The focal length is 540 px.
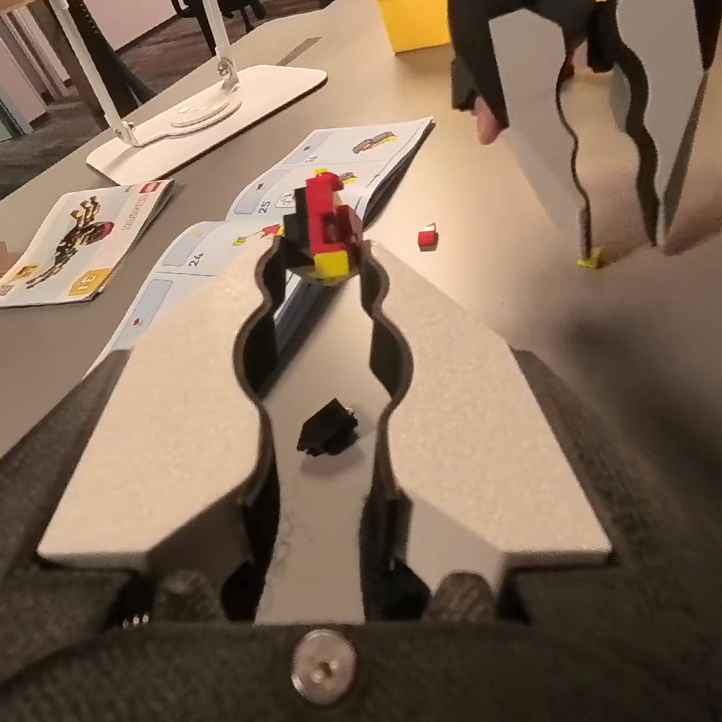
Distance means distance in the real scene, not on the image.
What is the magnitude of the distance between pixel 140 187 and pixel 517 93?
1.014 ft

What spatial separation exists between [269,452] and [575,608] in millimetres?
41

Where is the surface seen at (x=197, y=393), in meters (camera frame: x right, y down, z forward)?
(-0.026, 0.004, 0.086)

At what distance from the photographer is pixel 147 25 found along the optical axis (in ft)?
14.809

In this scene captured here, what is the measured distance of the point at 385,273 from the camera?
11.7 centimetres

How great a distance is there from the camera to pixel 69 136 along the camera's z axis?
10.590ft

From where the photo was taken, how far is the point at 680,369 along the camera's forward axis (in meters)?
0.192

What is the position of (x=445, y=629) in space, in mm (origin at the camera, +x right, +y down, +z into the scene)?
(8, 26, 58)

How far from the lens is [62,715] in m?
0.049

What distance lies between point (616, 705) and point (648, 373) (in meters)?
0.163

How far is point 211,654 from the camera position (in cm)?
5.4

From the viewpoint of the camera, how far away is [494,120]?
221 millimetres

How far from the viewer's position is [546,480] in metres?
0.077

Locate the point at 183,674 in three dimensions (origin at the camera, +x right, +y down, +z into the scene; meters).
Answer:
(-0.017, 0.028, 0.052)

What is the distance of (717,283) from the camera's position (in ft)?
0.698
